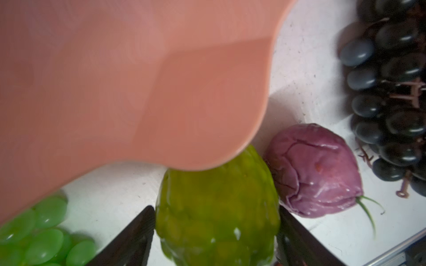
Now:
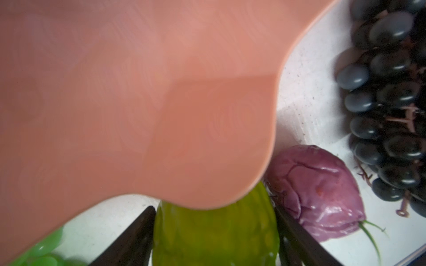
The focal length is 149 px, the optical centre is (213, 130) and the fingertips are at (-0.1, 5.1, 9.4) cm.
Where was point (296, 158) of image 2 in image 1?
[296, 136]
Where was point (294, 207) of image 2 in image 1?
[292, 184]
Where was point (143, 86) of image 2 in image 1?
[137, 57]
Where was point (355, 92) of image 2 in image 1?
[359, 69]
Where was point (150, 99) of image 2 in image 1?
[144, 70]
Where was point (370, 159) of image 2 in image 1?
[371, 138]
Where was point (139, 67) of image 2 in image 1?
[133, 38]
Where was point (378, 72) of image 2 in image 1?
[384, 45]
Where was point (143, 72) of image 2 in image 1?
[137, 43]
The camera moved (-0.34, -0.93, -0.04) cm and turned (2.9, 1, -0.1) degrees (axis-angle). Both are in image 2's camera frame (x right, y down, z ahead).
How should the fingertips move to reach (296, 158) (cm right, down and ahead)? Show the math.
In image 1: (296, 136)
Lens distortion: small
Corrected for the turn = (296, 136) rotated by (-2.9, -1, 0.1) degrees = (293, 144)
Disparity in y = 144 - 158 = -14 px
Pixels from centre = 144 - 130 = 14 px
Depth = (focal length * move down - pixels from centre * move ahead) / disparity = (149 * (-0.93) - 14 * (-0.04)) / (-14) = (-138.57 - (-0.56)) / (-14) = -138.01 / (-14) = 9.9 cm
Right of the camera ~ 5.5 cm
Down from the camera ~ 1.7 cm
Offset = (right, down, depth) - fingertips = (5.5, 1.7, 9.9) - (-0.1, 5.1, 9.4) = (5.6, -3.4, 0.5) cm
Would closing now pinch that exact spot? no
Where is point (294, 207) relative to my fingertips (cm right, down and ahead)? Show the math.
In image 1: (292, 184)
Lens distortion: small, but non-square pixels can throw off triangulation
Depth ~ 8.9 cm
Right of the camera ~ 4.8 cm
Down from the camera ~ 4.3 cm
Offset = (right, down, depth) - fingertips = (4.8, 4.3, 8.9) - (-0.1, 5.1, 9.4) = (4.9, -0.8, -0.5) cm
Would closing now pinch that exact spot? maybe
